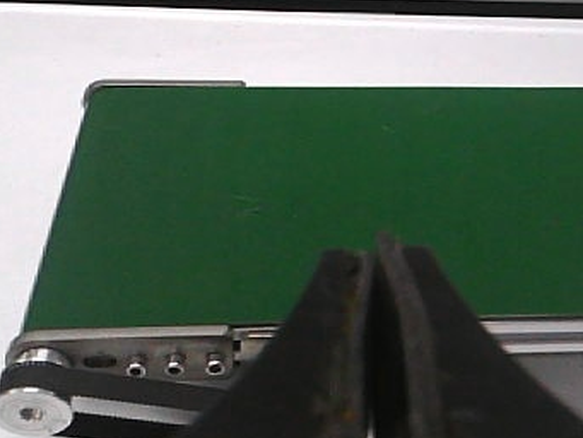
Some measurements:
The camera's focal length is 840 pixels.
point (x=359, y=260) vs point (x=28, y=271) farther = point (x=28, y=271)
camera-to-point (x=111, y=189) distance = 14.9 inches
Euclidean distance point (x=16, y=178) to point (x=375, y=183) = 8.4 inches
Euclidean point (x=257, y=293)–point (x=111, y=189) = 3.4 inches
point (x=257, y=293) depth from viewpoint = 13.3 inches
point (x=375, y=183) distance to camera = 15.1 inches
